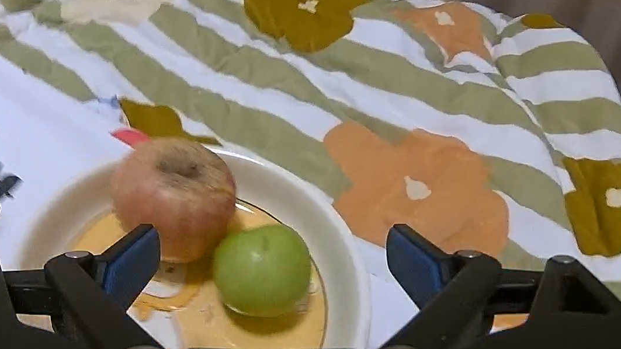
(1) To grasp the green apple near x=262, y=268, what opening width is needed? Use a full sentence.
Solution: For the green apple near x=262, y=268, the width is 5.2 cm.
